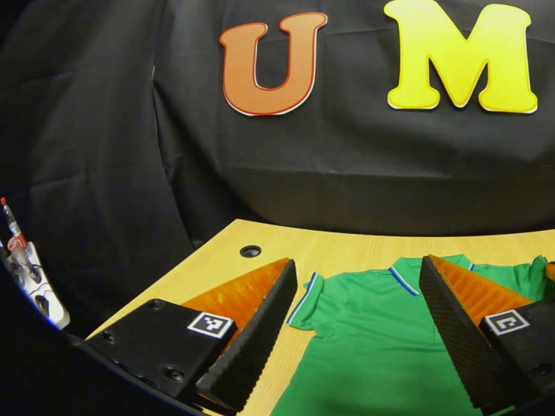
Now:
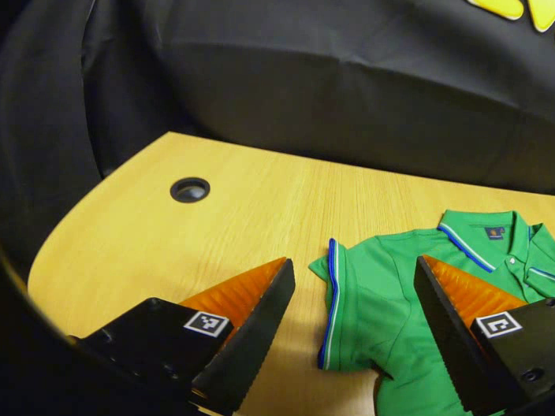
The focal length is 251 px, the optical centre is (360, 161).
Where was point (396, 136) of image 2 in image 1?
[370, 212]
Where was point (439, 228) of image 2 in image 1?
[389, 269]
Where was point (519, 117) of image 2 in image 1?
[459, 182]
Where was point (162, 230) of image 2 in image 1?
[235, 270]
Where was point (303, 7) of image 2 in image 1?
[293, 142]
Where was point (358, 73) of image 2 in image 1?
[334, 178]
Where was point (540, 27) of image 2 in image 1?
[459, 103]
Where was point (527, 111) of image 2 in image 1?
[466, 175]
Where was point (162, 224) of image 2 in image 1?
[235, 268]
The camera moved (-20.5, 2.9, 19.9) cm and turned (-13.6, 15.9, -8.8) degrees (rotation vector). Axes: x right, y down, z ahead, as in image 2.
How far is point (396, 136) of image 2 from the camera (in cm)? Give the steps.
Same point in image 1: (370, 212)
Lens distortion: too large to triangulate
Depth ≈ 38.3 cm
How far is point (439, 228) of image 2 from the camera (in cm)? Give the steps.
Same point in image 1: (389, 269)
Lens distortion: too large to triangulate
Depth ≈ 30.0 cm
